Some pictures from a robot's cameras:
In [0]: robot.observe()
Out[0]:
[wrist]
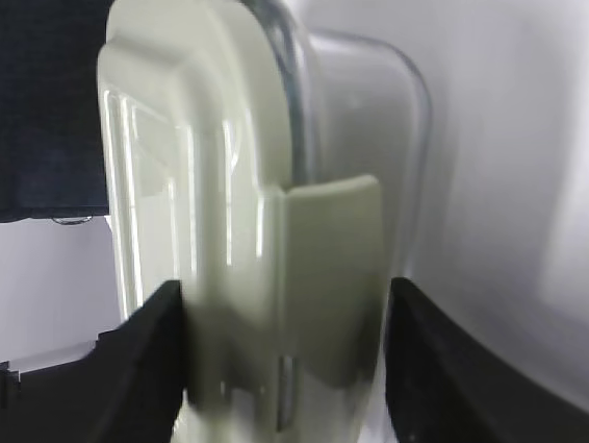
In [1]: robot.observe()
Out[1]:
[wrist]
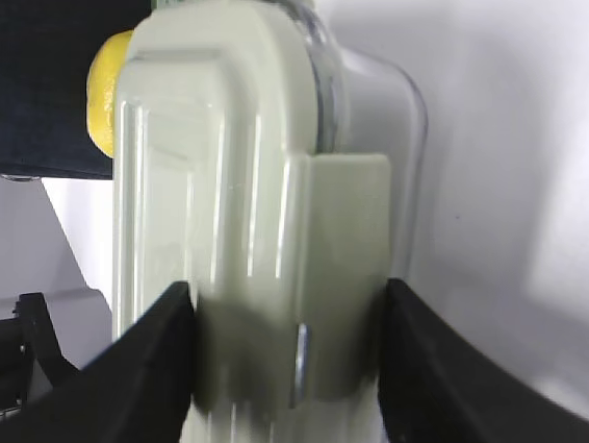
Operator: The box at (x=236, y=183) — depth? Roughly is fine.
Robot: 4 inches
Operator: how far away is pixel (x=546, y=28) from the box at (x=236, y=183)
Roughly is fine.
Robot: 3 inches
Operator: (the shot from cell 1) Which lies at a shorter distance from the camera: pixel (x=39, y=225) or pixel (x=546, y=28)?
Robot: Pixel (x=546, y=28)
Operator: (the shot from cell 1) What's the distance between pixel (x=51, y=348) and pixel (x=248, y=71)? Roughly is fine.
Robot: 21 inches
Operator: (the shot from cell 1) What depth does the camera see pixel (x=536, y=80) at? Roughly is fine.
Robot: 4 inches
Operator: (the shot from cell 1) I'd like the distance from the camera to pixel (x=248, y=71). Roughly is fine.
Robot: 4 inches
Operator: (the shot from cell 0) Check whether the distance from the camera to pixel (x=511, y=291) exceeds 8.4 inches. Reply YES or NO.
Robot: NO
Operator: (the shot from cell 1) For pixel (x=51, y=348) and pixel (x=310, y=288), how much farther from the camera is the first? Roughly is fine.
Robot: 18 inches
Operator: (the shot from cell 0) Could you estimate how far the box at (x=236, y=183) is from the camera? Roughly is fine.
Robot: 3 inches
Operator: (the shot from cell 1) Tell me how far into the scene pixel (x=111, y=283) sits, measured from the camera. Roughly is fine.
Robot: 16 inches
